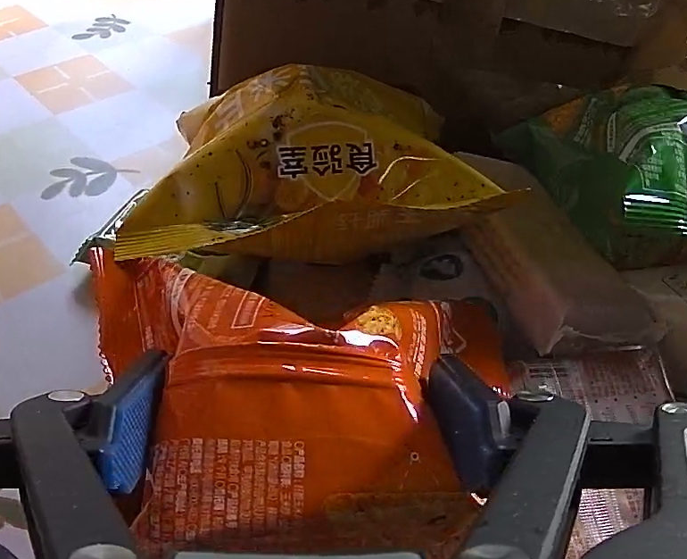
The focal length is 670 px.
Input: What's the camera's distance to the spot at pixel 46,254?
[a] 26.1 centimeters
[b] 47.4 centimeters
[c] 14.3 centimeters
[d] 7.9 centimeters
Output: a
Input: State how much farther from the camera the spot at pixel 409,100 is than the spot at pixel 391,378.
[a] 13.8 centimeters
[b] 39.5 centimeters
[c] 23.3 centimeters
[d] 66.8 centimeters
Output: a
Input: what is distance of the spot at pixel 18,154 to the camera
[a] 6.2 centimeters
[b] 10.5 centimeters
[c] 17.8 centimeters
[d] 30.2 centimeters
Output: d
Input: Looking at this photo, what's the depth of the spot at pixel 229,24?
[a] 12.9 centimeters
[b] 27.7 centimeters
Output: b
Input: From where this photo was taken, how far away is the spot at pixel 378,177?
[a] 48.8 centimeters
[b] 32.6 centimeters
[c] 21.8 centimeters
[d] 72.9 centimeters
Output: c
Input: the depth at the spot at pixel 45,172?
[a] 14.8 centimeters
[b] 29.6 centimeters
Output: b
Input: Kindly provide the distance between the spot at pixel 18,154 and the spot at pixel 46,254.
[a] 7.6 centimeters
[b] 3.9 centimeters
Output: a
